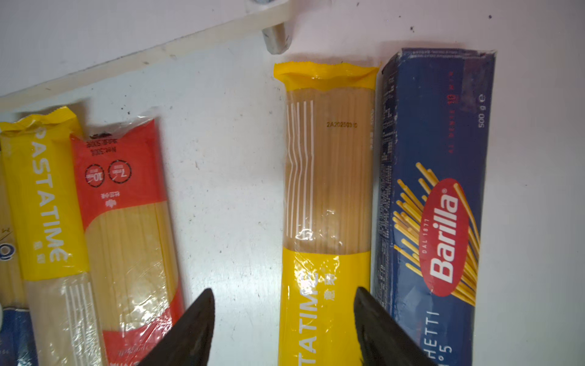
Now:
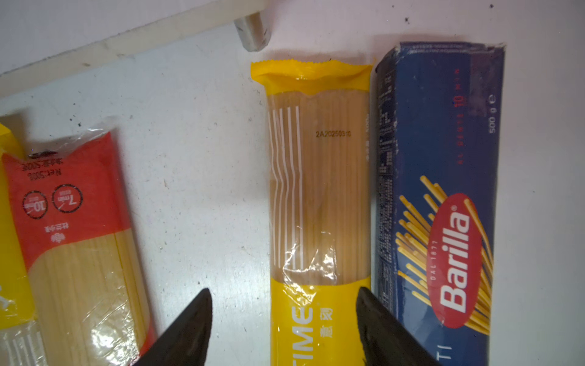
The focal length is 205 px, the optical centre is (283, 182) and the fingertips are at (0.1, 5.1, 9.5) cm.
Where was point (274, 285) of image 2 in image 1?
[286, 253]
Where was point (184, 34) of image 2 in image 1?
[222, 40]
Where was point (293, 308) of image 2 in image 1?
[301, 273]
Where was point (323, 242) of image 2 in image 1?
[330, 217]
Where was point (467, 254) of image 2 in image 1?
[455, 232]
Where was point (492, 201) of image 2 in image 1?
[479, 187]
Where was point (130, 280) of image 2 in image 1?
[164, 244]
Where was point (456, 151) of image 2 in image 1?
[448, 142]
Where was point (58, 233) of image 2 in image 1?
[111, 199]
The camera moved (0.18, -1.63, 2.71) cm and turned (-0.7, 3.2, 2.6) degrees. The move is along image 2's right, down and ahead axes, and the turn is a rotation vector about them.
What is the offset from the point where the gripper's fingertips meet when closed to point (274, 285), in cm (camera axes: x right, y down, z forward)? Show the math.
In image 1: (286, 253)
Lens distortion: small
Without the rotation = (286, 253) rotated by (0.7, -3.2, -2.6) degrees = (278, 250)
Parallax in y = 250 - 285 = -35 px
Pixels from centre = 250 - 182 = 68 px
Depth = (focal length * move down - pixels from centre * move ahead) / parallax = (205 * (-1.63) - 68 * 2.71) / (-35) = (-334.15 - 184.28) / (-35) = -518.43 / (-35) = 14.8 cm
Right of the camera ~ -0.6 cm
Down from the camera ~ 6.9 cm
From the fingertips = (right, down, depth) - fingertips = (-0.6, 6.9, 14.8) - (0.1, 5.1, 9.5) = (-0.7, 1.8, 5.3) cm
Is that point where the fingertips would close? no
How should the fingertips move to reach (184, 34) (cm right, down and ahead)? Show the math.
In image 1: (222, 40)
Lens distortion: small, but non-square pixels can throw off triangulation
Estimated depth ~ 13.1 cm
Right of the camera ~ -6.3 cm
Down from the camera ~ -8.9 cm
From the fingertips = (right, down, depth) - fingertips = (-6.3, -8.9, 13.1) - (0.1, 5.1, 9.5) = (-6.4, -14.0, 3.6) cm
Is that point where the fingertips would close? no
